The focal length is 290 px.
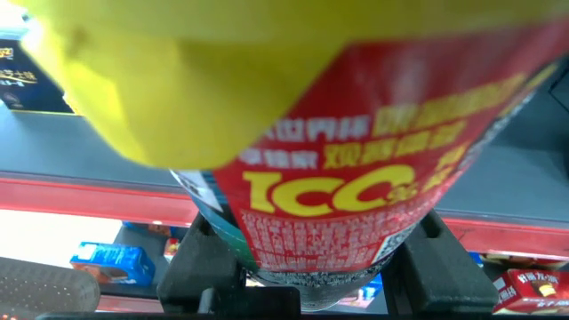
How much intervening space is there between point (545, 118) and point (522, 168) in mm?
166

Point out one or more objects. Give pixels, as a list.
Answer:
- red canister (356, 178)

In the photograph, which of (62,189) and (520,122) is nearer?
(62,189)

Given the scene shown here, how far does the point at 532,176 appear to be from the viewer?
1.273ft

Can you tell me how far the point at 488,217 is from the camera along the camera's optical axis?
33.3 cm

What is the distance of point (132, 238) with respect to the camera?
657 millimetres

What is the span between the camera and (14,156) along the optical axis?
0.335 metres

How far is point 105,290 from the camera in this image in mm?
598

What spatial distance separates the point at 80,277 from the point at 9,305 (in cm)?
9.6

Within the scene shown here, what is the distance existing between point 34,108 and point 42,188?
0.135 metres

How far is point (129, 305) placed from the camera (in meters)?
0.597

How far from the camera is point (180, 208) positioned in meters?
0.325

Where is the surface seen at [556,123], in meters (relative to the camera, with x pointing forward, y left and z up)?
(0.485, -0.443, 0.066)

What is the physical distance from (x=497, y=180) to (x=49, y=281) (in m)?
0.527

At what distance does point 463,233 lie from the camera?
0.337 metres

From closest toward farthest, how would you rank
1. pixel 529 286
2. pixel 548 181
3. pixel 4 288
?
pixel 4 288 < pixel 548 181 < pixel 529 286

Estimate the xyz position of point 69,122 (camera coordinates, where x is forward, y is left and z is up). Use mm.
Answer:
(382, 290, 54)

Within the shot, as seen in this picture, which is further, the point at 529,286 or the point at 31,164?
the point at 529,286
